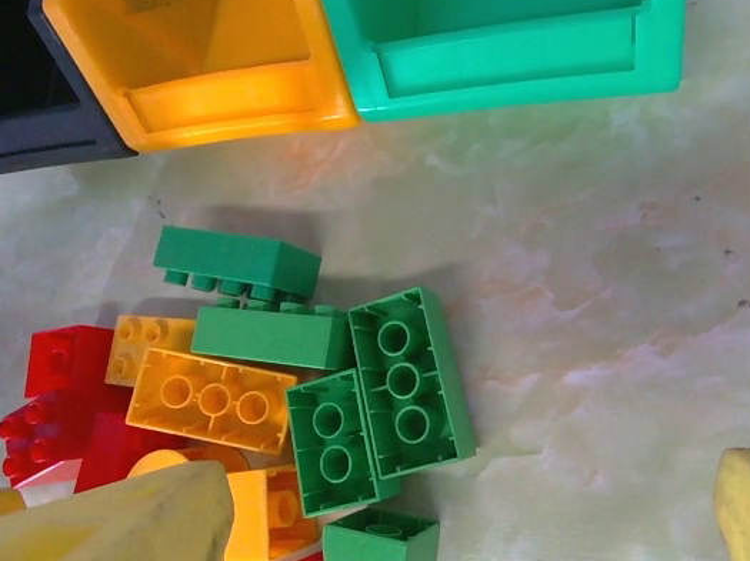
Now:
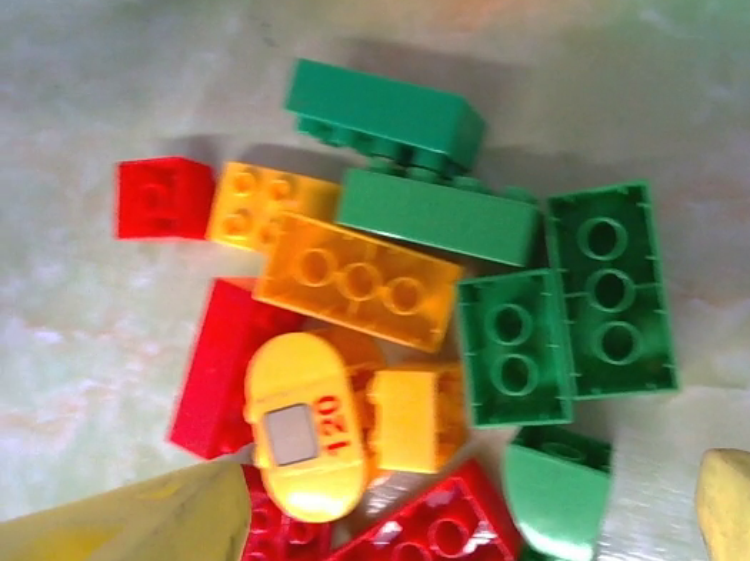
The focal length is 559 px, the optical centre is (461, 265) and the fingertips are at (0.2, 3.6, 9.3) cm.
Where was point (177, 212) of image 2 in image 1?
[76, 368]
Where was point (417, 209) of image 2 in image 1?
[251, 333]
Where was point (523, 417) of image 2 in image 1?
[347, 501]
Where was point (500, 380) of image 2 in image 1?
[328, 470]
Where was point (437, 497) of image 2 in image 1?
out of view
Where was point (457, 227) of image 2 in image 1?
[283, 344]
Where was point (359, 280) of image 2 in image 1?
[213, 398]
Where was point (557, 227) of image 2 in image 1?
[360, 334]
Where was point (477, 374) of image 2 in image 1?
[308, 468]
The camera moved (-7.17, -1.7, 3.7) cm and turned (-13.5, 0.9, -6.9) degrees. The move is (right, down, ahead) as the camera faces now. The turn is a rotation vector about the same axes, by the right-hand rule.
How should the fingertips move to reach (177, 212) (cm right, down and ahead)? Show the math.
In image 1: (76, 368)
Lens distortion: small
Corrected for the turn = (76, 368) rotated by (13.5, -0.9, 6.9) degrees = (63, 188)
Disparity in x = 63 - 177 = -114 px
Pixels from centre = 63 - 461 = -398 px
Depth = (focal length × move right - pixels from centre × move ahead) / disparity = (559 × (-7.17) - (-398) × 3.7) / (-114) = (-4008.03 - (-1472.6)) / (-114) = -2535.43 / (-114) = 22.2 cm
Right of the camera ≈ -11.4 cm
Down from the camera ≈ -2.1 cm
From the fingertips = (right, down, depth) - fingertips = (-11.4, -2.1, 22.2) - (0.2, 3.6, 9.3) = (-11.6, -5.7, 12.9) cm
Is that point where the fingertips would close? no
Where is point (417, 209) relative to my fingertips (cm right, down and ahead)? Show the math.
In image 1: (251, 333)
Lens distortion: small
Corrected for the turn = (251, 333) rotated by (13.5, -0.9, 6.9) degrees = (241, 174)
Disparity in x = 241 - 417 = -176 px
Pixels from centre = 241 - 461 = -220 px
Depth = (focal length × move right - pixels from centre × move ahead) / disparity = (559 × (-7.17) - (-220) × 3.7) / (-176) = (-4008.03 - (-814)) / (-176) = -3194.03 / (-176) = 18.1 cm
Right of the camera = (x - centre x) × depth / focal length = (417 - 461) × 18.1 / 559 = -1.4 cm
Down from the camera = (y - centre y) × depth / focal length = (209 - 265) × 18.1 / 559 = -1.8 cm
From the fingertips = (right, down, depth) - fingertips = (-1.4, -1.8, 18.1) - (0.2, 3.6, 9.3) = (-1.6, -5.4, 8.8) cm
Is that point where the fingertips would close? no
